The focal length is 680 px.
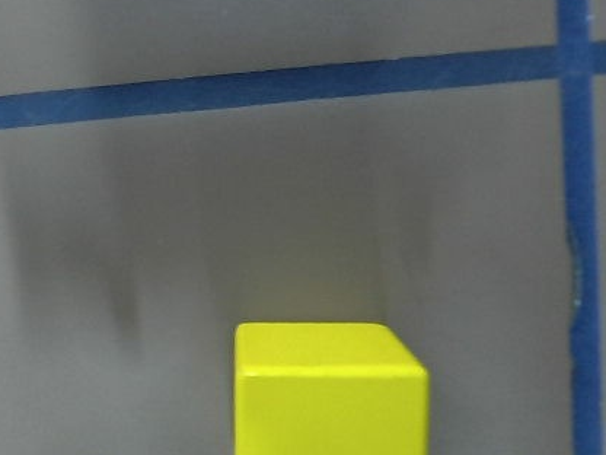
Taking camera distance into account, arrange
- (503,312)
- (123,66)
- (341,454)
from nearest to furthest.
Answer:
(341,454)
(123,66)
(503,312)

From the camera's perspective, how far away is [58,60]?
20.4 centimetres

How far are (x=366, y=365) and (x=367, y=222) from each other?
0.186ft

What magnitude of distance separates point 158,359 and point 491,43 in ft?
0.473

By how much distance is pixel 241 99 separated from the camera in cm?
21.1

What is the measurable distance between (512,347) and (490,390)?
1.6 centimetres

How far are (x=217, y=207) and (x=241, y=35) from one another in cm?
5.3

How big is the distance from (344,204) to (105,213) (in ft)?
0.248

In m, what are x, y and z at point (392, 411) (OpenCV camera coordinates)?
(0.023, 0.047, 0.175)

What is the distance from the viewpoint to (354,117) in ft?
0.703

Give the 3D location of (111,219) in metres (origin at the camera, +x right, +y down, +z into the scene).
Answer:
(-0.061, -0.003, 0.212)

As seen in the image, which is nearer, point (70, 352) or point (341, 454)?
point (341, 454)

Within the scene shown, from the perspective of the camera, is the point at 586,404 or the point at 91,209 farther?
the point at 586,404

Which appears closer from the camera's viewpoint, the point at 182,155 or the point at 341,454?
the point at 341,454

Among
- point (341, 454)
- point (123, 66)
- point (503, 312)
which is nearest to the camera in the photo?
point (341, 454)

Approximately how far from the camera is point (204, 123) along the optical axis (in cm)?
21.1

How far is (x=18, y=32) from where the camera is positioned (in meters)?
0.202

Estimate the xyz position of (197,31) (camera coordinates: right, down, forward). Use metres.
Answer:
(-0.032, -0.059, 0.207)

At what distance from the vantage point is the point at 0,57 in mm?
202

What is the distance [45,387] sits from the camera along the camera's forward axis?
8.53 inches

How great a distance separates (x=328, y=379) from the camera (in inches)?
6.79

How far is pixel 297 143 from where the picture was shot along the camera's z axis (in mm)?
214

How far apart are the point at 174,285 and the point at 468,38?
11.9cm
